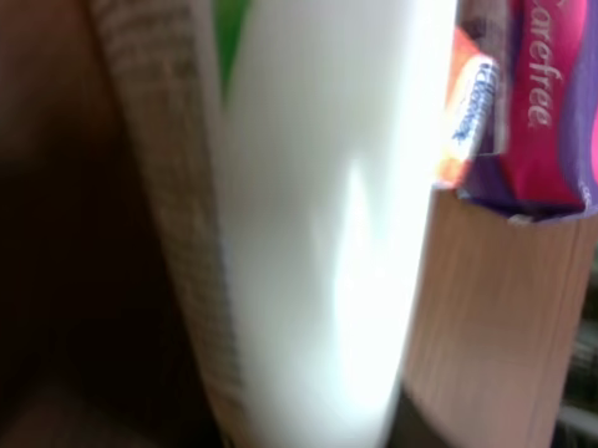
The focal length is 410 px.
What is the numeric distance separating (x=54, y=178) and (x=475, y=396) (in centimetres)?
23.1

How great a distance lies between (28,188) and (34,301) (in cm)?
2.6

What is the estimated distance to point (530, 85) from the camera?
0.166 meters

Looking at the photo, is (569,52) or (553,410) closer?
(569,52)

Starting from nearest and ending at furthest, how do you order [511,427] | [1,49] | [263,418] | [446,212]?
1. [263,418]
2. [1,49]
3. [446,212]
4. [511,427]

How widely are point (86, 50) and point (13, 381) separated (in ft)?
0.259

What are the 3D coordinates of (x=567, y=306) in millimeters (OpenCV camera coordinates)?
(210, 65, 304)

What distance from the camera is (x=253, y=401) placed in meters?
0.061

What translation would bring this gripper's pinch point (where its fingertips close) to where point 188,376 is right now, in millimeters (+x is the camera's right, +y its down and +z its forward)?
(-36, 10, 25)

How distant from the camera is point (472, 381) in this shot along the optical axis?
0.730 feet

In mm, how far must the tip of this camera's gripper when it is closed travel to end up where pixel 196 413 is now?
49

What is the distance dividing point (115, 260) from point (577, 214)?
185mm

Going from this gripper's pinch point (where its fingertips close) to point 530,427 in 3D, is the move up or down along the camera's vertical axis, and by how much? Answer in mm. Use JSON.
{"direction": "down", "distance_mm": 109}

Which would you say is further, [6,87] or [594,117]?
[594,117]

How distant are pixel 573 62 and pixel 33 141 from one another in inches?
7.44

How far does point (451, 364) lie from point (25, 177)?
20.0cm

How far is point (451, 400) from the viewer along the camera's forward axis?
21.0 centimetres

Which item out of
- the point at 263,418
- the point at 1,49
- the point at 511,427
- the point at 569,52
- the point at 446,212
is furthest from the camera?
the point at 511,427

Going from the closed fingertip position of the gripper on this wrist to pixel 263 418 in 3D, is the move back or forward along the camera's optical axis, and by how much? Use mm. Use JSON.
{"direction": "back", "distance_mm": 34}

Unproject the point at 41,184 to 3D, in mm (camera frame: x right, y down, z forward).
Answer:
(-59, -9, 95)

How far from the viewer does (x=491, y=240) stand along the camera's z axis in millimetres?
224

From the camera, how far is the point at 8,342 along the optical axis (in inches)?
3.67

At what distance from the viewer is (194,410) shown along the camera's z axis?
0.398ft

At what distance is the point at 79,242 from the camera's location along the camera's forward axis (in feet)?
0.329

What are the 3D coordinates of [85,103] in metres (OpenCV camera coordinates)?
(-0.051, -0.029, 0.099)

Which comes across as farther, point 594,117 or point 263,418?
point 594,117

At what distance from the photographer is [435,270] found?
193mm
